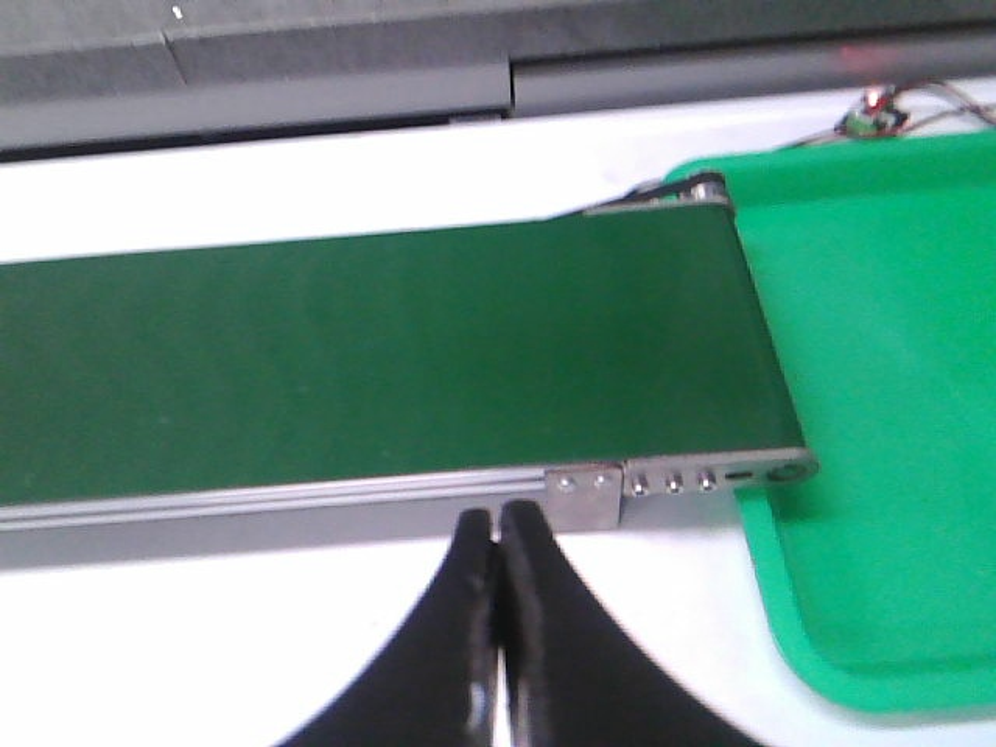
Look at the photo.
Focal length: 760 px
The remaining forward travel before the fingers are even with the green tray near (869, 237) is 36.9 centimeters.
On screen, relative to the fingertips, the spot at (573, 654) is lower.
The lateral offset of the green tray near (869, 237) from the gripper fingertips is 22.3 centimeters right.
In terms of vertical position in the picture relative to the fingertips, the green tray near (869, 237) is further up.
